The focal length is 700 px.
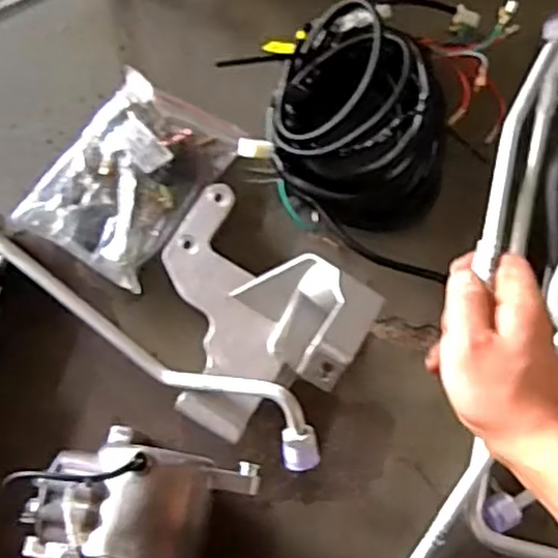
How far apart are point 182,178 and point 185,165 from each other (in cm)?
1.3

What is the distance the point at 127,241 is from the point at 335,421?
23.4cm

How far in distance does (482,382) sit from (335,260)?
0.27 metres

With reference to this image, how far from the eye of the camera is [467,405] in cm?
39.5

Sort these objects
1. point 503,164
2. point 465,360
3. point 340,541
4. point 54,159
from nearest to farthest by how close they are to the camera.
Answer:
point 465,360
point 503,164
point 340,541
point 54,159

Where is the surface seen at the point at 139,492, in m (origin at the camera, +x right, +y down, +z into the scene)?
(-0.100, 0.153, 0.500)

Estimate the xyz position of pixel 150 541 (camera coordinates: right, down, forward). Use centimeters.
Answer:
(-9.2, 19.0, 49.7)

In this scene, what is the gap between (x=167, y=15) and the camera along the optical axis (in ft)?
2.27

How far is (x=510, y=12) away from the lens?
0.61 metres

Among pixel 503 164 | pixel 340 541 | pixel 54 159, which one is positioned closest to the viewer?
pixel 503 164

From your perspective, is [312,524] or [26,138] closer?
[312,524]

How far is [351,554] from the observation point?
1.846 feet

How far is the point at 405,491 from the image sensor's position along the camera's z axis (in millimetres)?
582

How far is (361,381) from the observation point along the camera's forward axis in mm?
615

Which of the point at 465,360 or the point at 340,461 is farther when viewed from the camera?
the point at 340,461

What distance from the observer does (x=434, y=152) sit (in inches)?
25.15

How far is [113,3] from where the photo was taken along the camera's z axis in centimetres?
71.0

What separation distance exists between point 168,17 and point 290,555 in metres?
0.50

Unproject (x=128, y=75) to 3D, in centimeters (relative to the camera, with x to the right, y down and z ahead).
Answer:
(-13.4, -18.2, 66.7)

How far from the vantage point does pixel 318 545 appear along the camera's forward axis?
22.35 inches

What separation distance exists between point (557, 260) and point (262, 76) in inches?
12.84

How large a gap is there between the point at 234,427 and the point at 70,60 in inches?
14.73

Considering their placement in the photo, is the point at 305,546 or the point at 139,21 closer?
the point at 305,546
